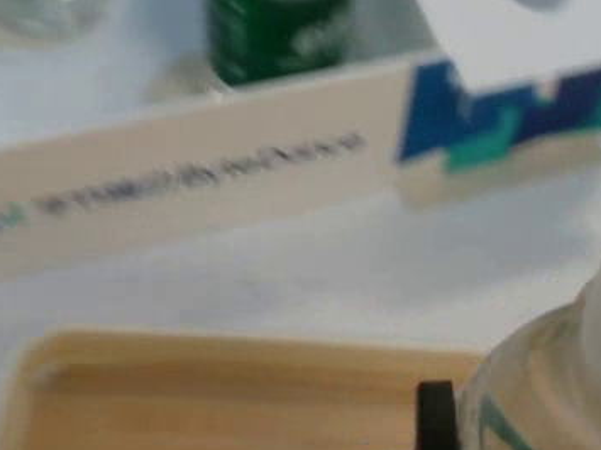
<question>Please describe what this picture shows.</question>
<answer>The picture is a blurry close view of a pale surface holding a tan, tray-like object, a printed strip with blue and teal shapes, and a green object, with pale and dark parts intruding at the right edge.</answer>
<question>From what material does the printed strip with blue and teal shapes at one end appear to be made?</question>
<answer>It appears to be made of paper or thin card.</answer>
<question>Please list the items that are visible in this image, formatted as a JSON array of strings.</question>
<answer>["tan tray-like object", "printed strip with blue and teal shapes", "green object", "pale surface", "white object at the upper right", "translucent rounded object at the lower right", "small dark object near the bottom"]</answer>
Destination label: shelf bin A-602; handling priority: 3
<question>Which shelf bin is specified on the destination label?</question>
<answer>The destination label specifies shelf bin A-602.</answer>
<question>Please report the distance between the lens and point 202,82. Use inches.</question>
<answer>Roughly 19.0 inches.</answer>
